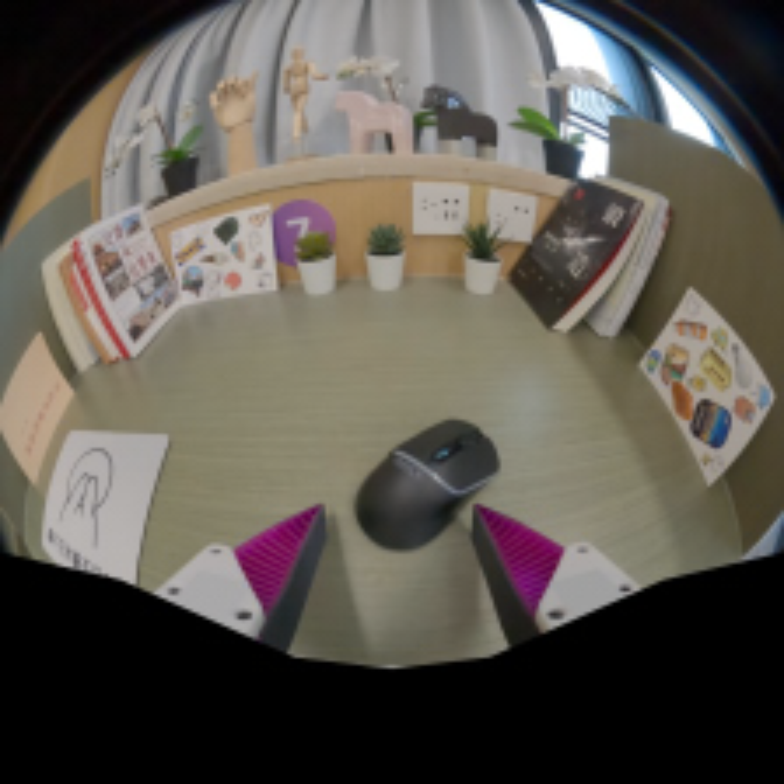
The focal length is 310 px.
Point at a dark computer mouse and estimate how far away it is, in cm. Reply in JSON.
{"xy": [421, 484], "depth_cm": 17.8}
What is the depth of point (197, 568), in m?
0.077
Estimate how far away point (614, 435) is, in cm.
23.9
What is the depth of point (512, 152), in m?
0.578
